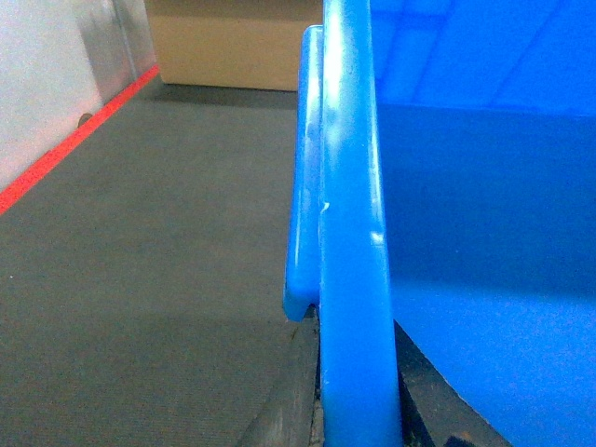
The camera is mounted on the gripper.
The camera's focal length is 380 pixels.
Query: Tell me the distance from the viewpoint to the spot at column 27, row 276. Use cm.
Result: 46.4 centimeters
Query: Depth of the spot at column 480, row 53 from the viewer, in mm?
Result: 247 millimeters
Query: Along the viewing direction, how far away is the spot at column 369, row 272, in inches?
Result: 3.1 inches
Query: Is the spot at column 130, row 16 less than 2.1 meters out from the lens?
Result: Yes
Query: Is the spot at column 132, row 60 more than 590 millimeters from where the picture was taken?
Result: Yes
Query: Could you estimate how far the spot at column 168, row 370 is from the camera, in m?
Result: 0.369 meters
